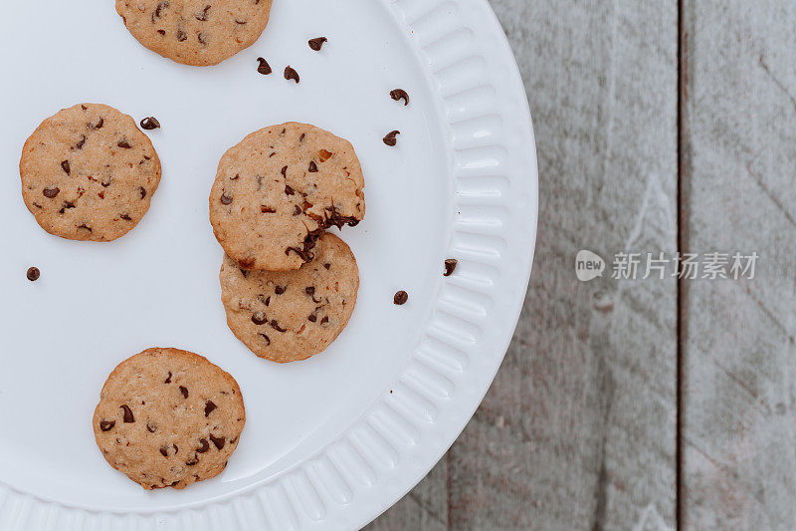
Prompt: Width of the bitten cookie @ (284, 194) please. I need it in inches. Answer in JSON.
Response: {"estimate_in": 2.3}

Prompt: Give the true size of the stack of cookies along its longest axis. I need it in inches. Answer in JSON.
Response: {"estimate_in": 3.4}

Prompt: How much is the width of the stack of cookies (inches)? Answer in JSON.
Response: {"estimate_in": 1.9}

